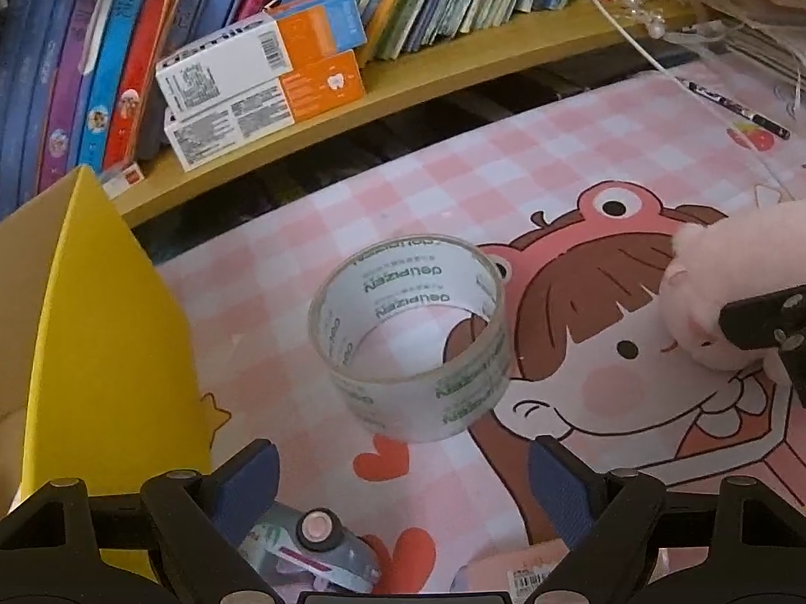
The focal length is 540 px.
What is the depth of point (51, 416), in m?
0.12
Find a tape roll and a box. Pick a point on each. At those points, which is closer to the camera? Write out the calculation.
Tape roll: pixel (403, 273), depth ~ 25.4 cm
Box: pixel (243, 57), depth ~ 31.6 cm
Comparison: 25.4 < 31.6
Answer: tape roll
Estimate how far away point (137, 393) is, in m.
0.19
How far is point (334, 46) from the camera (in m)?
0.34
